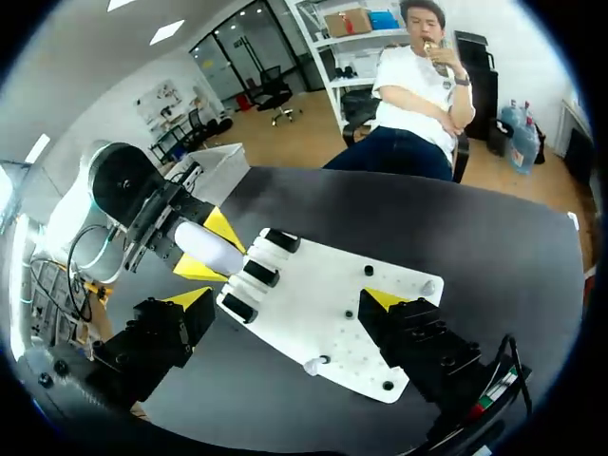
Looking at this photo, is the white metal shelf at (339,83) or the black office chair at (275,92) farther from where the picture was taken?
The black office chair.
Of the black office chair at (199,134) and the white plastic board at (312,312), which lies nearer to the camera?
The white plastic board.
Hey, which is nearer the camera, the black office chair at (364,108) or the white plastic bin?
The white plastic bin.
